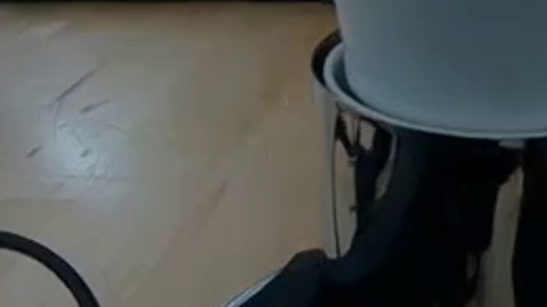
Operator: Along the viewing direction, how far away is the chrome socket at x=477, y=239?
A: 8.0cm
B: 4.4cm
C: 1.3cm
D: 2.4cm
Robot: A
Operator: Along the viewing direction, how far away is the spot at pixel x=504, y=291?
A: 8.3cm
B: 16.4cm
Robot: A
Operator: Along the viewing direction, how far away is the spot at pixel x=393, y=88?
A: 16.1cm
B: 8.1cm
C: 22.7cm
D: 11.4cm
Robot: B
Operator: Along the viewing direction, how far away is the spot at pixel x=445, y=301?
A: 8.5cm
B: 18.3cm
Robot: A
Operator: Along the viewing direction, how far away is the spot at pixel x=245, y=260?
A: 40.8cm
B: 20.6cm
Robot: B
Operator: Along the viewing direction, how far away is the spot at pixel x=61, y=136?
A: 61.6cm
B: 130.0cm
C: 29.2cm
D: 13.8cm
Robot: C
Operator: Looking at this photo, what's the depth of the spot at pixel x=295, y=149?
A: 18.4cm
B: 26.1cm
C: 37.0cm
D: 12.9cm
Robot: B
